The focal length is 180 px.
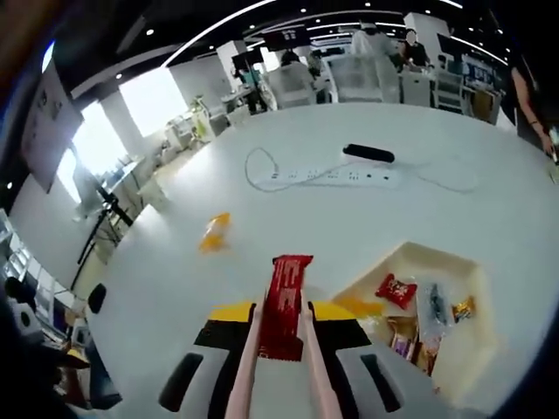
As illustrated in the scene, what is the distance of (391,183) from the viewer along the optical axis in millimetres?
294

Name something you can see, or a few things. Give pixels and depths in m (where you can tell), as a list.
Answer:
- beige container (441,262)
- table (157,288): 0.278 m
- yellow snack (214,231): 0.307 m
- white power strip (327,177): 0.353 m
- red snack packet (285,301): 0.131 m

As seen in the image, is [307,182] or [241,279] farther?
[307,182]

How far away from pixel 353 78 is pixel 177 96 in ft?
15.454

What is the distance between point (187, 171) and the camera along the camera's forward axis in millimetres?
623

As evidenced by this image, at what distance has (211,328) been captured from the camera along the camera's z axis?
70 millimetres

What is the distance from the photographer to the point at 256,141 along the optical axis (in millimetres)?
601

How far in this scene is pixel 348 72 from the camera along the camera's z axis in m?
1.047

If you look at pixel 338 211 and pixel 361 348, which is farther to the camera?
pixel 338 211

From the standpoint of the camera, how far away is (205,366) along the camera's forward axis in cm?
4.5

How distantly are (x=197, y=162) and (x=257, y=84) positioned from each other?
3584mm

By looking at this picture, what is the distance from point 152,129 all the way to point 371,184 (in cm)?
490.4

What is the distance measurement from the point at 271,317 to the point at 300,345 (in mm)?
30

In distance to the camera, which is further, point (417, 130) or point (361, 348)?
point (417, 130)

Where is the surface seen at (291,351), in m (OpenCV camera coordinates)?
(0.006, 0.095, 0.105)

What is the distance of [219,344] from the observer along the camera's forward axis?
0.198ft

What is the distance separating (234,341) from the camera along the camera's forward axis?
64 mm

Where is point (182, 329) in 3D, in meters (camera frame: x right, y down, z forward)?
(-0.151, 0.171, 0.212)
